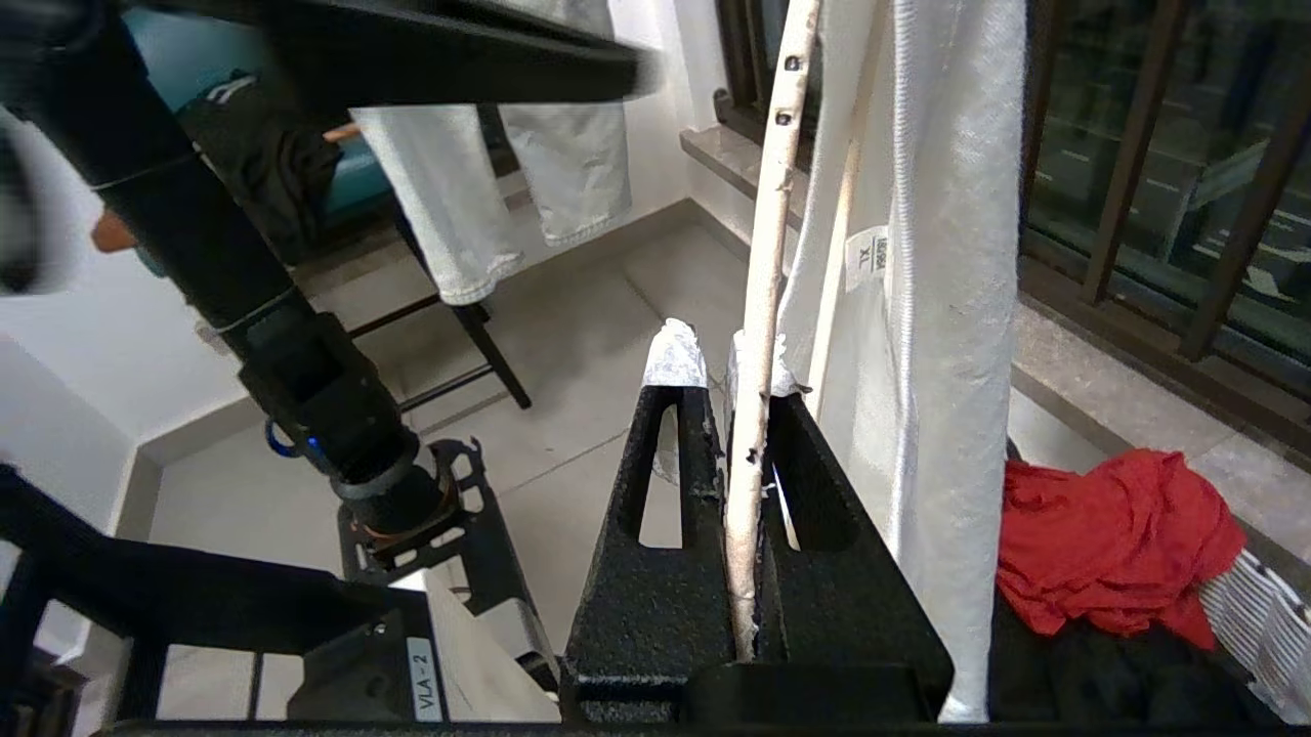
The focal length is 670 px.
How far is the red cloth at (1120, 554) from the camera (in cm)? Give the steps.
True size ~ 16.7 cm
Endpoints: (1113, 632), (1130, 452)
Apparent size = sqrt((1130 - 1113)**2 + (632 - 452)**2) = 181 px
Depth = focal length * true size / apparent size = 670 * 16.7 / 181 = 61.8 cm
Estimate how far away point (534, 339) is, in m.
1.616
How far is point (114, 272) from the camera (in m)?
1.318
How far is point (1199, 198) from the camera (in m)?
0.695
